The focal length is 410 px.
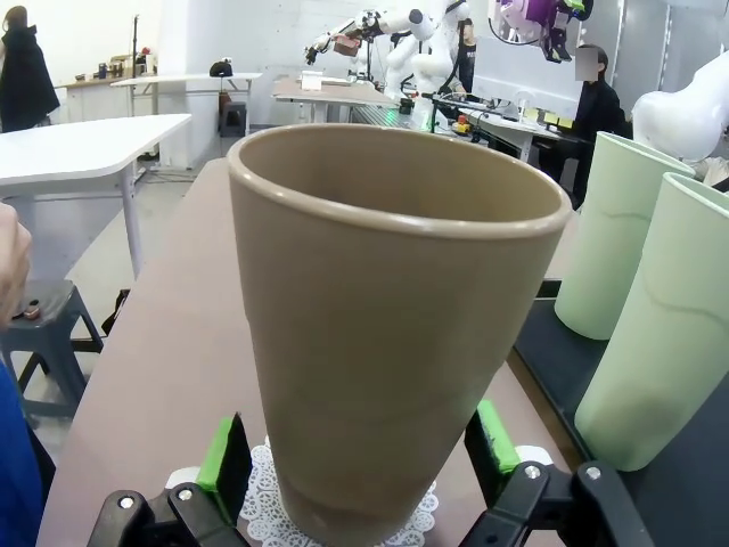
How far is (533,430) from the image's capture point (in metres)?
0.225

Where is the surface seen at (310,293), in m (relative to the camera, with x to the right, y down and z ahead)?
(-0.010, 0.003, 0.080)

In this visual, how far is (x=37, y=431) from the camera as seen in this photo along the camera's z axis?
98.9 cm

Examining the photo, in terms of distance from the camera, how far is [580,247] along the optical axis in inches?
11.79

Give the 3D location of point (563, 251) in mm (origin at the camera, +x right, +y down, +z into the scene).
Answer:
(243, -31, 459)

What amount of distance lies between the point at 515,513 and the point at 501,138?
2364 mm

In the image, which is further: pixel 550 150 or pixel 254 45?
pixel 254 45

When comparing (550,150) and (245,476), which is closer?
(245,476)

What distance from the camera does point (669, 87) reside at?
2.352m

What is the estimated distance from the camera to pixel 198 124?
337.0 cm

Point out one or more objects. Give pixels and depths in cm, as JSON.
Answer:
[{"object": "tan-brown cup", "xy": [387, 332], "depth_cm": 8.0}, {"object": "white lacy coaster", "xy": [265, 520], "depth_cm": 16.2}]

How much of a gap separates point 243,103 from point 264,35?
112.1 cm

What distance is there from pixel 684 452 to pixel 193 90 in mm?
3704

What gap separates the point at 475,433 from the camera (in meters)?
0.126

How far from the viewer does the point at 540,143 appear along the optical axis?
212.7cm

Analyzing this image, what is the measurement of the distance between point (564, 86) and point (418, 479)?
2.291 metres

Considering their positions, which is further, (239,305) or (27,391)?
(27,391)

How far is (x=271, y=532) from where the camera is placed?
157 mm
